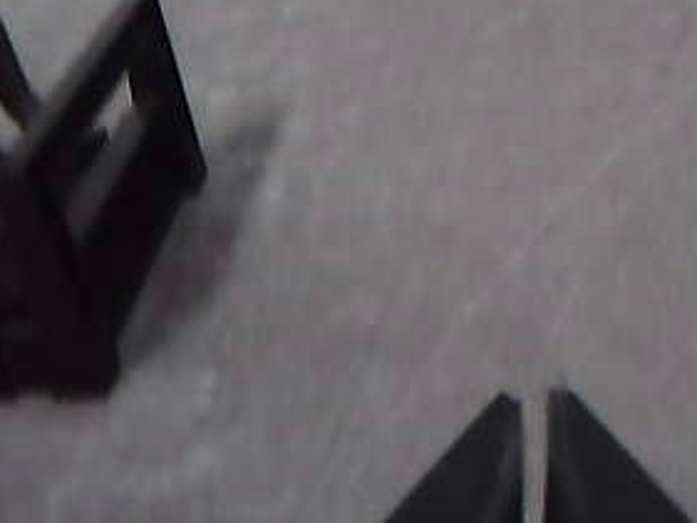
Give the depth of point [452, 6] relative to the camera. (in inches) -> Depth: 20 in.
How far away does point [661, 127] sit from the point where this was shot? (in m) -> Estimated at 0.41 m.
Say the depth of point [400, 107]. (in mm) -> It's roughly 449 mm from the lens.
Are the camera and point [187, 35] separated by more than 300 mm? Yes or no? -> Yes.
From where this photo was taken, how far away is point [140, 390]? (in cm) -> Roughly 34 cm from the viewpoint.
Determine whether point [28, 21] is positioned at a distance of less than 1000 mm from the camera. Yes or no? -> Yes.
